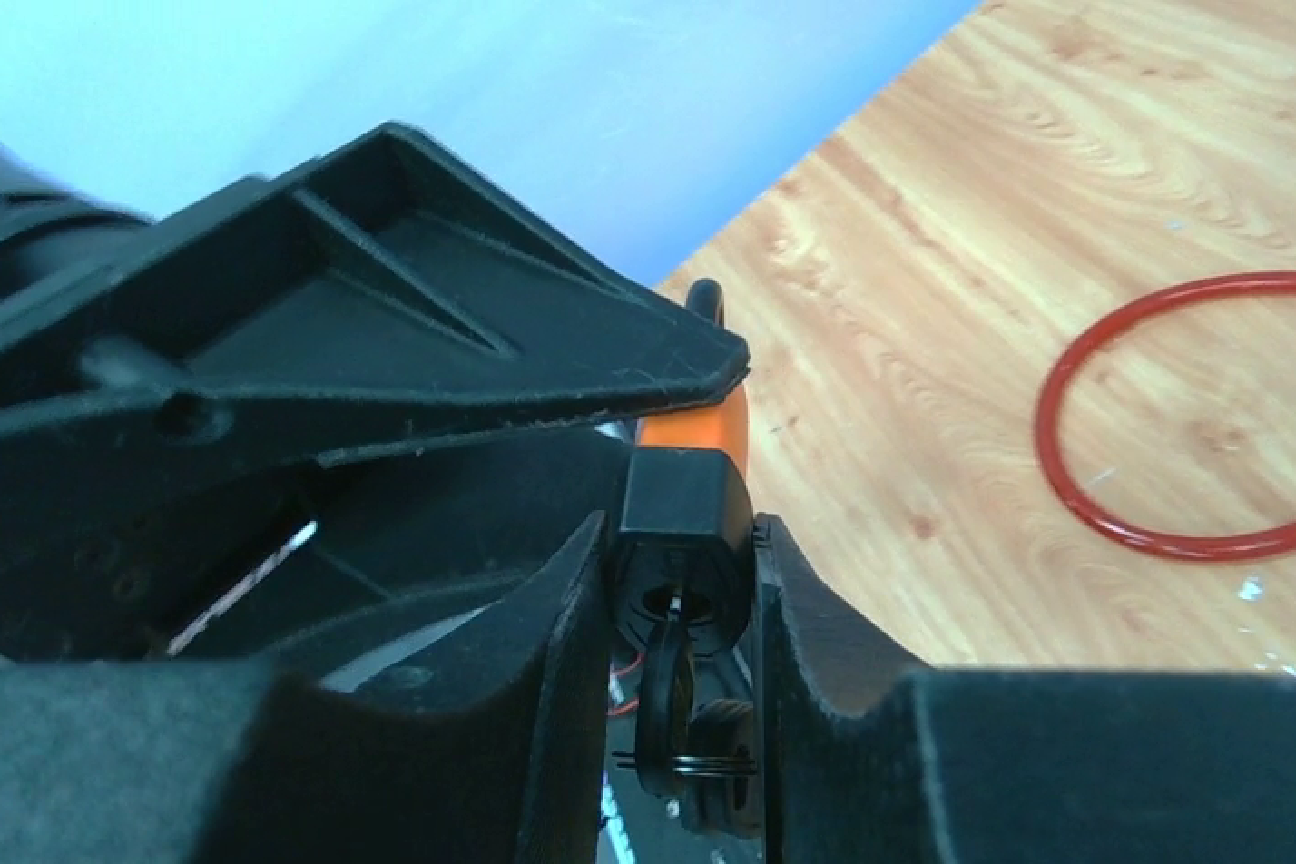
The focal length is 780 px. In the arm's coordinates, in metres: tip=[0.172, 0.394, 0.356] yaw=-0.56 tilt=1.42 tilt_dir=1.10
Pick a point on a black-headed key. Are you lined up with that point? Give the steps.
Black-headed key: pixel (663, 699)
Spot straight below the gripper: (1029, 757)
Error right in the image ≈ 0.005 m (measured parallel to the ground, though from here the point appears left of the landing spot)
Error up in the image ≈ -0.033 m (measured parallel to the ground, though from here the point appears above the landing spot)
Image right, in the arm's axes = (cos(yaw), sin(yaw)) = (cos(-0.56), sin(-0.56)) = (0.847, -0.531)
Image up, in the arm's axes = (-sin(yaw), cos(yaw)) = (0.531, 0.847)
Move = error right * image right + error up * image up = 0.005 * (0.847, -0.531) + (-0.033) * (0.531, 0.847) = (-0.013, -0.031) m
Goal = tip + move = (0.172, 0.394) + (-0.013, -0.031) = (0.159, 0.363) m
Length of the move = sqrt((-0.013)^2 + (-0.031)^2) = 0.034 m
Lined up (within 0.02 m)? 0.034 >= 0.02, so no
